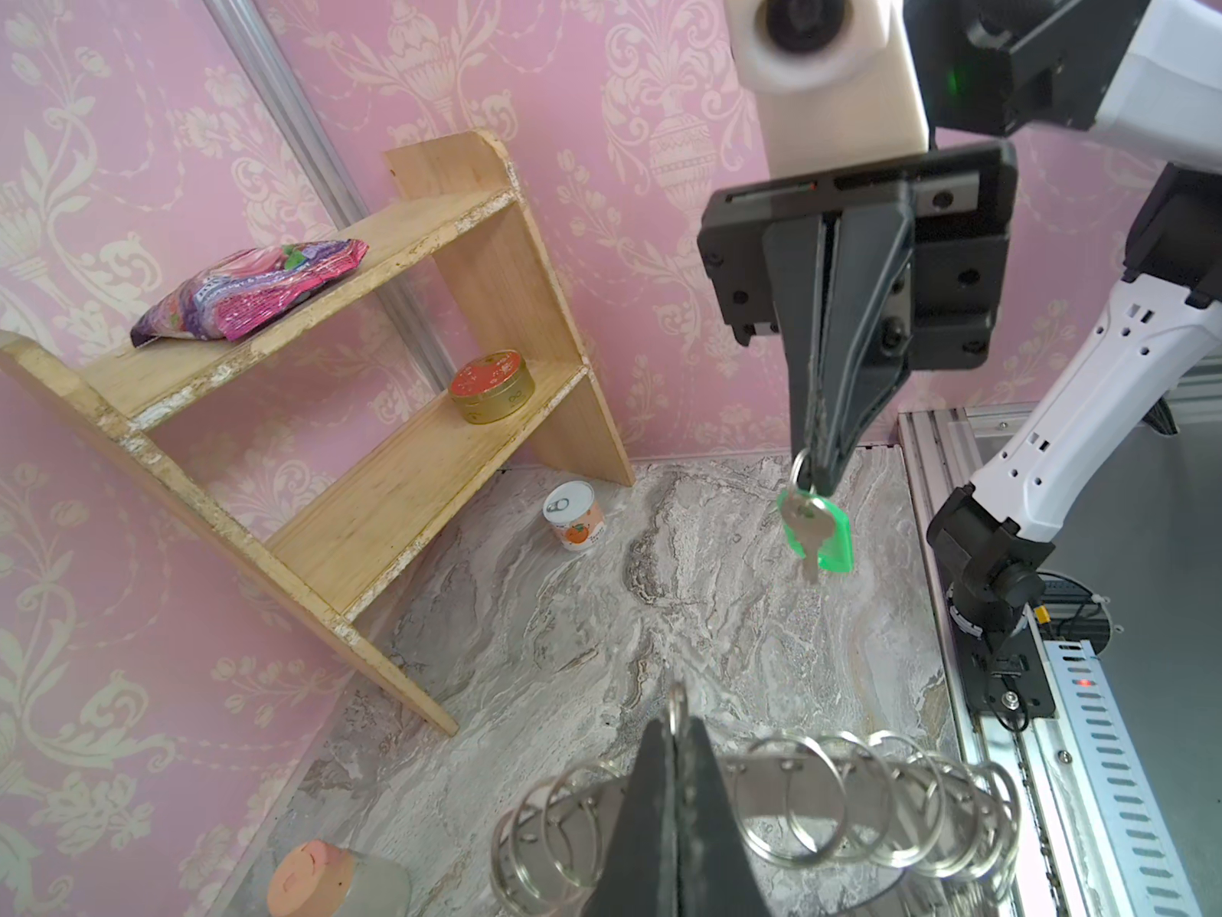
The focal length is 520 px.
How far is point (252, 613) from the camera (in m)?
0.591
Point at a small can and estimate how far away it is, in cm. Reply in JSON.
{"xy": [492, 388], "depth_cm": 61.9}
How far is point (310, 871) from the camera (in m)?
0.411
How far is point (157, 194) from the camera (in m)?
0.526
